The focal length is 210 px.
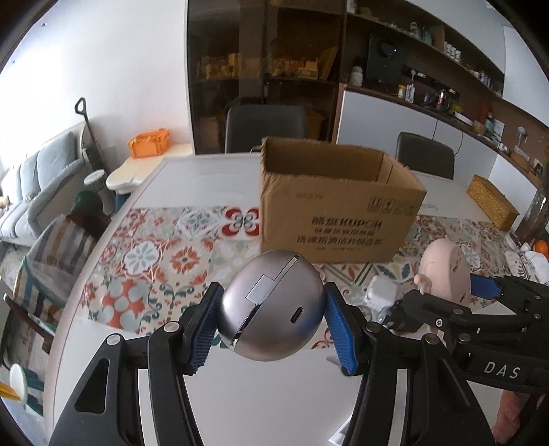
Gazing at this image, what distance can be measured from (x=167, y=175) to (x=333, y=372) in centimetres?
61.0

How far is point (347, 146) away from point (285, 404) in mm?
401

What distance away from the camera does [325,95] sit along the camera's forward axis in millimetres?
1040

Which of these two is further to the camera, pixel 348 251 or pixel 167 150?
pixel 167 150

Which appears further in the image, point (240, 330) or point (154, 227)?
point (154, 227)

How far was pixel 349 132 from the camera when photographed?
996 mm

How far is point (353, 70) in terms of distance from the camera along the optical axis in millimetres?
937

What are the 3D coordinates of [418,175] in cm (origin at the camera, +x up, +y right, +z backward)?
(22.1, 55.6, -64.3)

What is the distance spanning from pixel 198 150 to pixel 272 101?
55.0cm

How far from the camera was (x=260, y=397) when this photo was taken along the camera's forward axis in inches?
7.34

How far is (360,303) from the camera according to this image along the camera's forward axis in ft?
0.92

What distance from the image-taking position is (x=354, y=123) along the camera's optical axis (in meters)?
0.96

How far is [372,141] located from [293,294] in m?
1.21

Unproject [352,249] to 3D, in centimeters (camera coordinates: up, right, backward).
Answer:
(-2.5, 12.4, -30.9)

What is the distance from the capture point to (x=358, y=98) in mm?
861

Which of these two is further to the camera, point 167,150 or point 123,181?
point 167,150

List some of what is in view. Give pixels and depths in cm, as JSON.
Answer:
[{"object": "open cardboard box", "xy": [329, 206], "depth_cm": 25.4}, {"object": "white adapter", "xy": [381, 293], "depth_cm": 25.9}, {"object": "patterned mat", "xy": [164, 254], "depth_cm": 33.6}, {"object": "desk", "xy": [240, 394], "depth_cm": 18.8}]

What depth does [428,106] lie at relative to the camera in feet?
3.13
